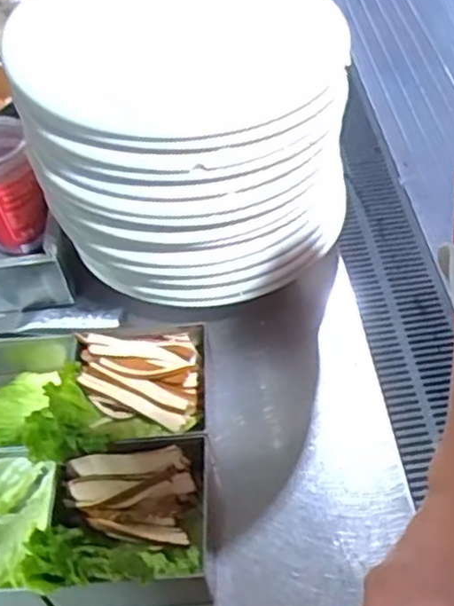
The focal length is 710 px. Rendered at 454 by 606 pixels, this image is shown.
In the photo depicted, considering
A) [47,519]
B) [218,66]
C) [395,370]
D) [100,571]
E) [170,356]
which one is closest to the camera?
[100,571]

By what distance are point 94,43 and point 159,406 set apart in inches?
30.05

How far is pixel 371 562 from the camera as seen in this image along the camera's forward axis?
1.813 feet

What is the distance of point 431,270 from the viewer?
2.040 meters

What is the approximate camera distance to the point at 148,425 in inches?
25.33

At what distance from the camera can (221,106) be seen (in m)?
1.469

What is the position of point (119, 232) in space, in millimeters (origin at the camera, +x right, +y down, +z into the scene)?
(-94, -61, 648)

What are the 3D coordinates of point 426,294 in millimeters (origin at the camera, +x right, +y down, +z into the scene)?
(564, -25, 1994)

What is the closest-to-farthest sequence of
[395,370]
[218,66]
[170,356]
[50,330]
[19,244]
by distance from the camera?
[170,356]
[50,330]
[19,244]
[218,66]
[395,370]

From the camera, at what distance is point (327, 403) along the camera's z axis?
667 millimetres

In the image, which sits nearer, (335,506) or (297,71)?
(335,506)

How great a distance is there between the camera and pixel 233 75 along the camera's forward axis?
1.424 meters

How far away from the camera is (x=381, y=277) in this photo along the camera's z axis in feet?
6.596

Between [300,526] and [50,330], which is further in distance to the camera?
[50,330]

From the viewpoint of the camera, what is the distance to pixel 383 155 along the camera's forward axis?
2.261m

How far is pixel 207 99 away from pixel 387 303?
32.40 inches

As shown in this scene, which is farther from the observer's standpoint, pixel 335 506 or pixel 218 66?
pixel 218 66

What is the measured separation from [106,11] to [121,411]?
0.745 m

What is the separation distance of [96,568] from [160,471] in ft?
0.328

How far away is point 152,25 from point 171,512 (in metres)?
0.916

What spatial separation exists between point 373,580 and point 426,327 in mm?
1605

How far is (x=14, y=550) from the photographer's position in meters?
0.583

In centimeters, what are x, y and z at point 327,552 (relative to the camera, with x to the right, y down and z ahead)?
(8.2, 20.3, 56.2)
